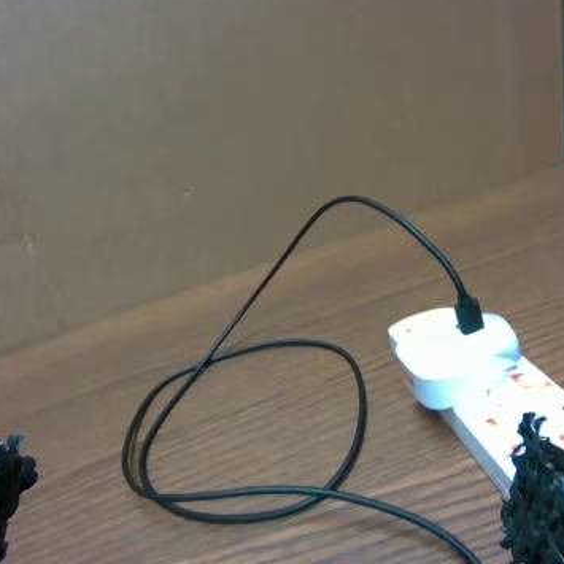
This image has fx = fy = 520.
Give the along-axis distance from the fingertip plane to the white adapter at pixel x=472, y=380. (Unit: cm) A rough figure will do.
18 centimetres
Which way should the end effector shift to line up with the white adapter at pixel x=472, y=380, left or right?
right
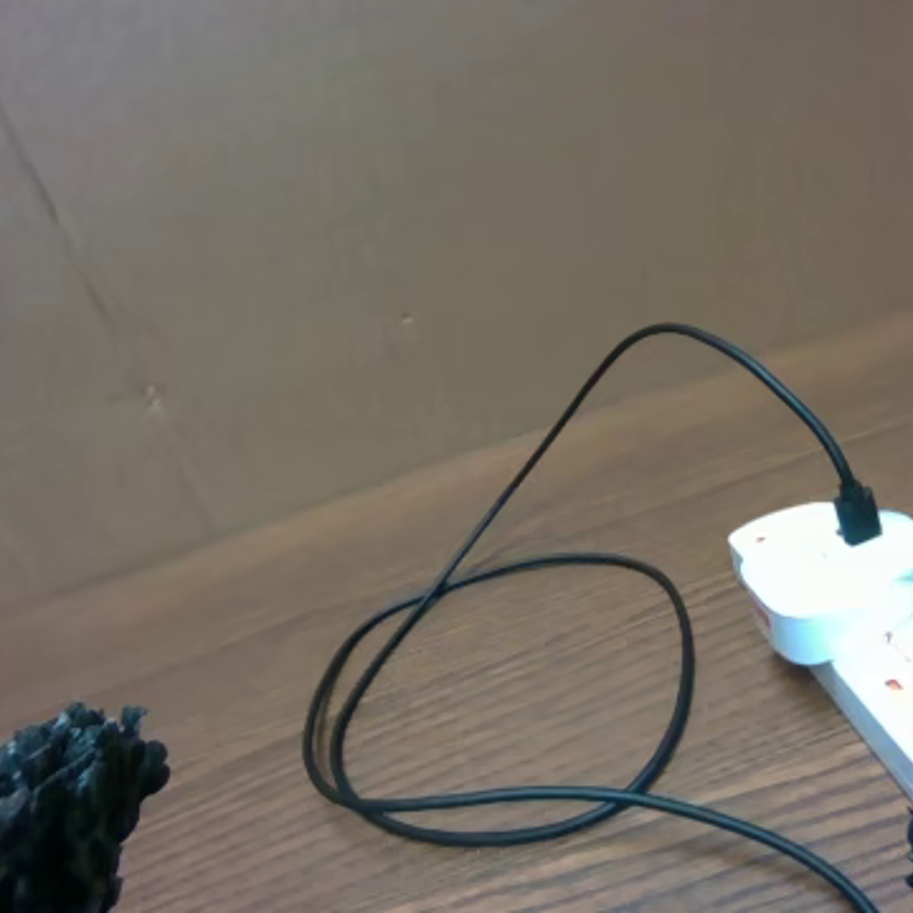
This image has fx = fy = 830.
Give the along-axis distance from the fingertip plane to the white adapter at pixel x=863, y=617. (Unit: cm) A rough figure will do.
18 centimetres
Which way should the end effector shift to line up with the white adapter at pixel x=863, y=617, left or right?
right
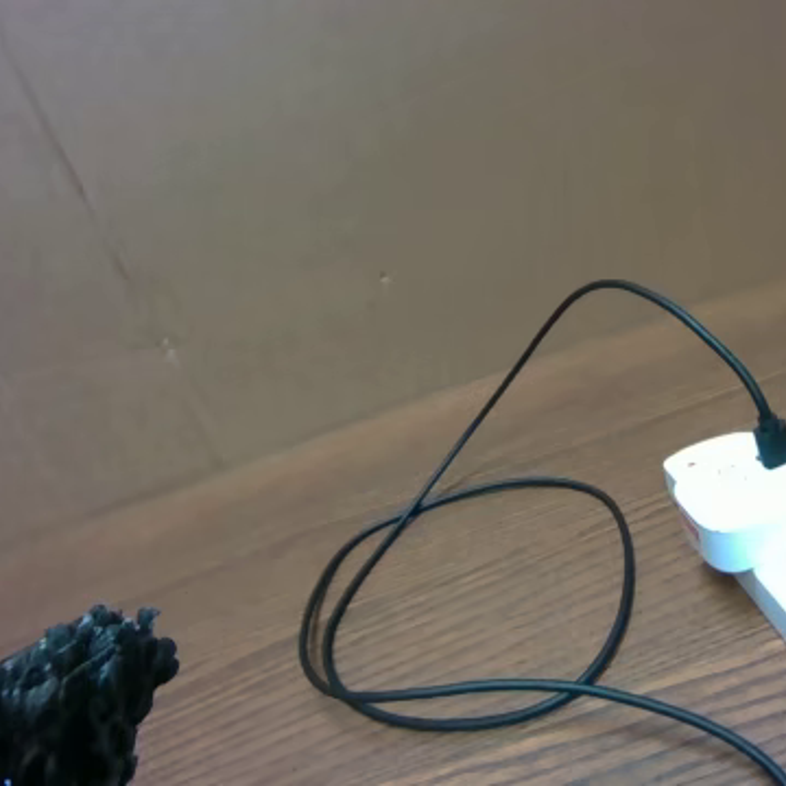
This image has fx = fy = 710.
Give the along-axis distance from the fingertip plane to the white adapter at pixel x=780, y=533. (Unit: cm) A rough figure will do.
17 centimetres
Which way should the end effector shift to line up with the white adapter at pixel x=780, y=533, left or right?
right
